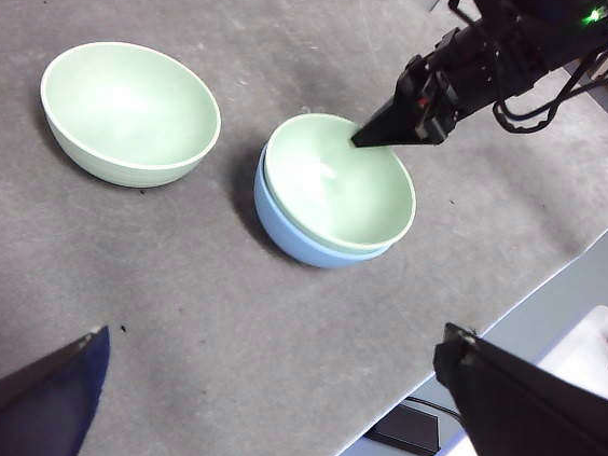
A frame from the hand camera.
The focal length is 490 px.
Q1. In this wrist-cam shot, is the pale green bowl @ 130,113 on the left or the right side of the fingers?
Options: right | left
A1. left

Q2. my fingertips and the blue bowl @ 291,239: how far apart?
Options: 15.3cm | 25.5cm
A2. 25.5cm

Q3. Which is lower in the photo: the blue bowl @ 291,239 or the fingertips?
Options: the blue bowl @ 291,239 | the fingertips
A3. the fingertips

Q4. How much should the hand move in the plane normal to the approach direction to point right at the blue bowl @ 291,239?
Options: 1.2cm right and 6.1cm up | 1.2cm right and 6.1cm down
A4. 1.2cm right and 6.1cm down

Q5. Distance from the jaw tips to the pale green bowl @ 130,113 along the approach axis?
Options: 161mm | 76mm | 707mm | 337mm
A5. 337mm

